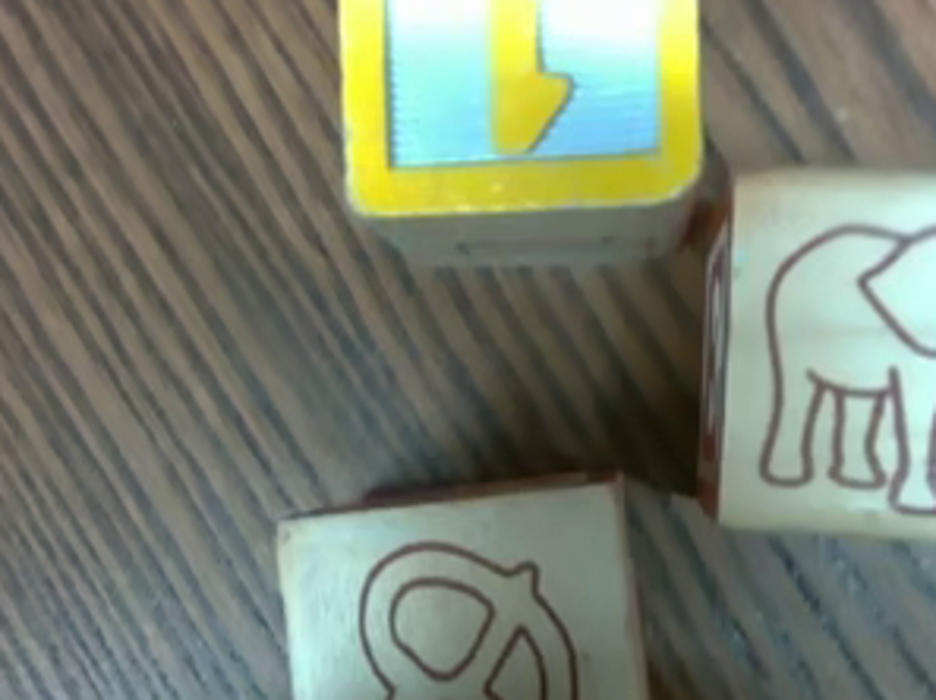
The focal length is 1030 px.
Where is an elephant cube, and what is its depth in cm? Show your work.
Position in the image: (912, 291)
Opposite edges: (904, 537), (919, 178)
Span in the image = sqrt((919 - 904)**2 + (537 - 178)**2) = 359 px
Real span ~ 2.8 cm
Depth = focal length * real span / span in the image = 1030 * 2.8 / 359 = 8.0 cm
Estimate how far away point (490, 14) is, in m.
0.084
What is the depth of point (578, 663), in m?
0.082
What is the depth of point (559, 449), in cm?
11.3
